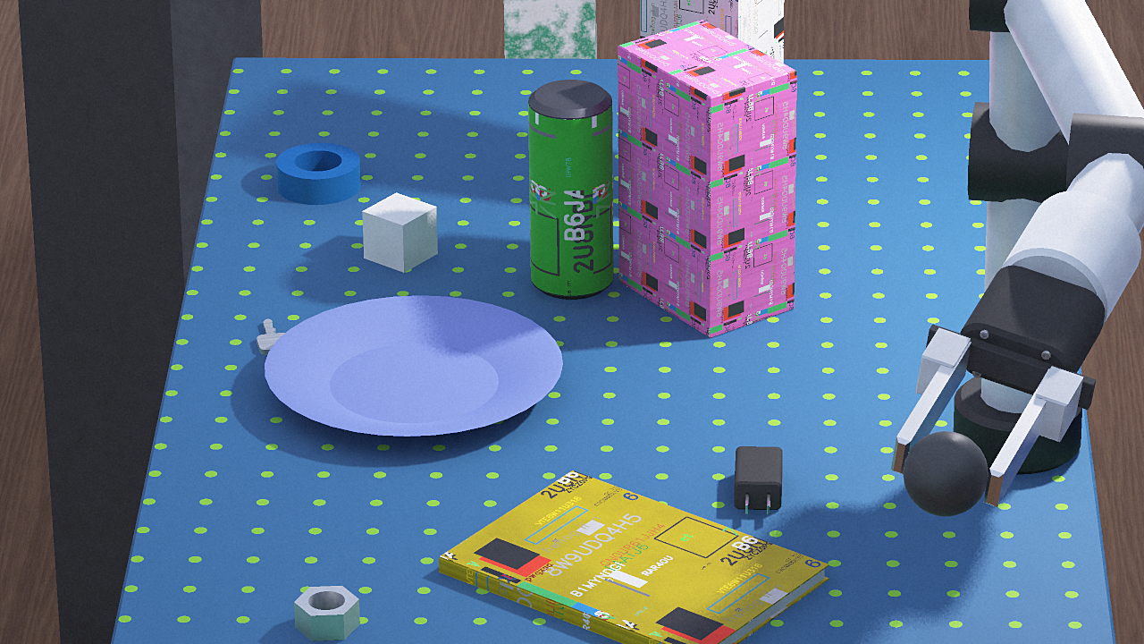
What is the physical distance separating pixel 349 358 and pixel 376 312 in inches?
1.83

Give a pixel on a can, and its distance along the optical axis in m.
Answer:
(571, 189), 3.212 m

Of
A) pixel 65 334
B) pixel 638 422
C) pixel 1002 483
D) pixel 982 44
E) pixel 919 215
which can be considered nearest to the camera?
pixel 1002 483

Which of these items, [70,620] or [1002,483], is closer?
[1002,483]

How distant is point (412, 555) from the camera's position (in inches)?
116.82

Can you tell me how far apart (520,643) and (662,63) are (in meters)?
0.459

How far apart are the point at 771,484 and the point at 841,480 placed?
0.059m

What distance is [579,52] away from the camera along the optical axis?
4204 mm

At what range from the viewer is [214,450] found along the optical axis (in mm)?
3082

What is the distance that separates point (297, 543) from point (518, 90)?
2.085 feet

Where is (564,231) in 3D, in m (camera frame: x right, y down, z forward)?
(-0.005, -0.058, 3.226)

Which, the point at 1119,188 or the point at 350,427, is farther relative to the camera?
the point at 350,427

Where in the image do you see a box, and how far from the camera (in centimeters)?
(707, 177), 315.4 centimeters

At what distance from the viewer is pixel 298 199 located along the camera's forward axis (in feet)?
11.084

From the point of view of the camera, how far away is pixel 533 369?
314.3 cm

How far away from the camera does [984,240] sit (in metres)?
3.322

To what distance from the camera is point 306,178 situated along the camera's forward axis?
3370mm

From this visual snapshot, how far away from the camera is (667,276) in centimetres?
322.4

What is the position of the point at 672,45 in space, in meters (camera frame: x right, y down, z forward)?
(0.063, -0.174, 3.195)
